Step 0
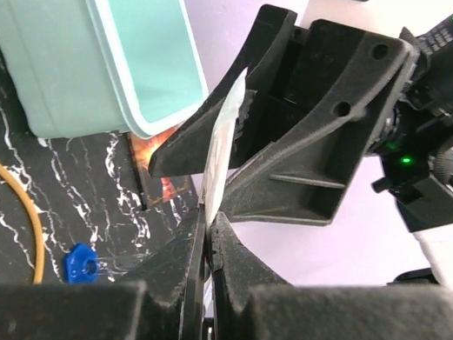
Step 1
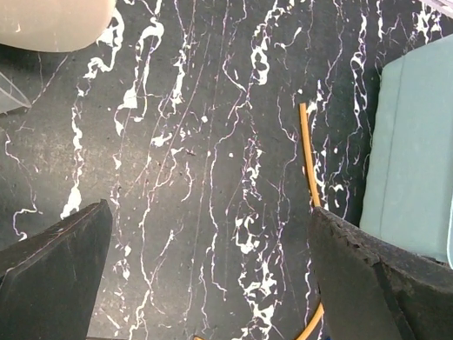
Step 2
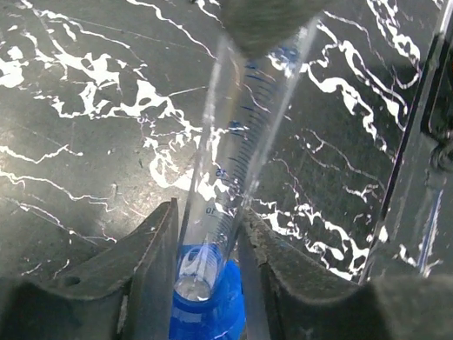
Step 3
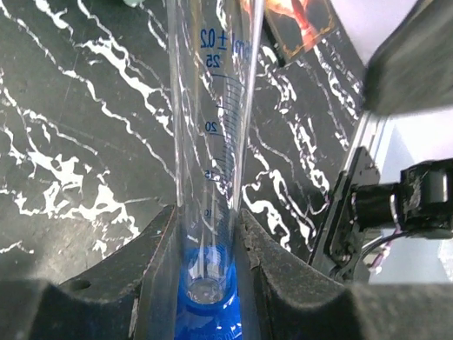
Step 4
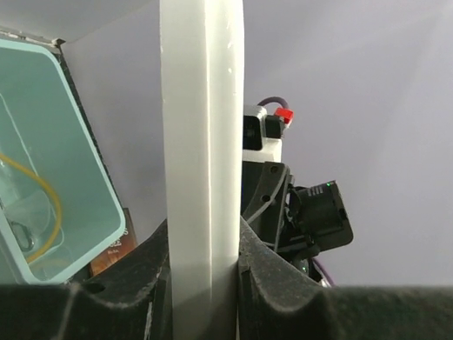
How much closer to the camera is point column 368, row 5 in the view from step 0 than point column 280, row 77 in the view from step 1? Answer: 23.8 centimeters.
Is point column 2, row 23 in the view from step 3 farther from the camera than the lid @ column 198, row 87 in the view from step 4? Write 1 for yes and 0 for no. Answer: 1
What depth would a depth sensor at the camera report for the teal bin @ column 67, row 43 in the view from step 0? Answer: About 33.5 centimeters.
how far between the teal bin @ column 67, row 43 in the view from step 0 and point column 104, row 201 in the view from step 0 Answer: About 23.0 centimeters.
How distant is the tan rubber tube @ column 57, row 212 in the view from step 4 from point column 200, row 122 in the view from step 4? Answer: About 55.6 centimeters.
